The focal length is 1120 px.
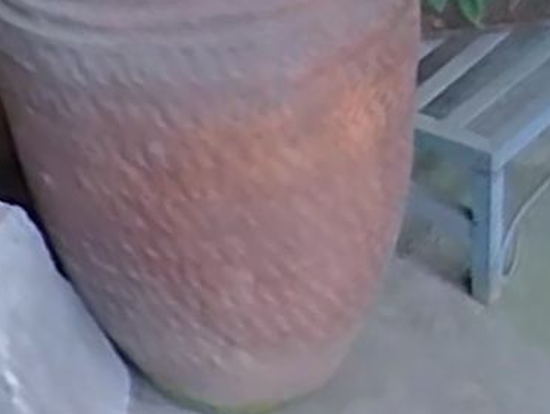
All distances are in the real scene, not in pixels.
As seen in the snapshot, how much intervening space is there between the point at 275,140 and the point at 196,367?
0.938ft

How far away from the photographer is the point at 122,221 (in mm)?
933

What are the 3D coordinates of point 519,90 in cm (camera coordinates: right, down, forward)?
(29.0, -13.7, 130.6)

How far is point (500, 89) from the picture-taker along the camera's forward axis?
1.288 metres

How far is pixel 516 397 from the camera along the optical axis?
3.821ft

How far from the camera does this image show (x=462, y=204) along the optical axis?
1.270 metres

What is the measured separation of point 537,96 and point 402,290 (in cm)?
27.5

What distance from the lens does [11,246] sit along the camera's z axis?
0.966 m

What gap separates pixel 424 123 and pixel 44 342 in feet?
1.517

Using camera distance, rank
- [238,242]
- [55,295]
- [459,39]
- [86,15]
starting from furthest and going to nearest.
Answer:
[459,39], [55,295], [238,242], [86,15]

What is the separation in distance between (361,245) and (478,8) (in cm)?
39.5

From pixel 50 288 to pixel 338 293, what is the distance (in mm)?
261

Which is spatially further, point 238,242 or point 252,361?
point 252,361

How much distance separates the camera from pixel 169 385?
1108 mm

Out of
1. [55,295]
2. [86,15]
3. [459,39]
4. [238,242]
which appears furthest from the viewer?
[459,39]

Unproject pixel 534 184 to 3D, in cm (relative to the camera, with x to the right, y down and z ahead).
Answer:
(33.5, -2.8, 143.0)

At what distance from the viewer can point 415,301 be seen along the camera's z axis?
129.2 centimetres

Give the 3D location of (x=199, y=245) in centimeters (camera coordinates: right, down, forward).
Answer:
(-6.2, 3.1, 92.8)

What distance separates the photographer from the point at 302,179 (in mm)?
903

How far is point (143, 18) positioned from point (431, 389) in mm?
554

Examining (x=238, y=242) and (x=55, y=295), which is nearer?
(x=238, y=242)

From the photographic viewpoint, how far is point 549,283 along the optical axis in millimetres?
1321

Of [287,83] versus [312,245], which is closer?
[287,83]
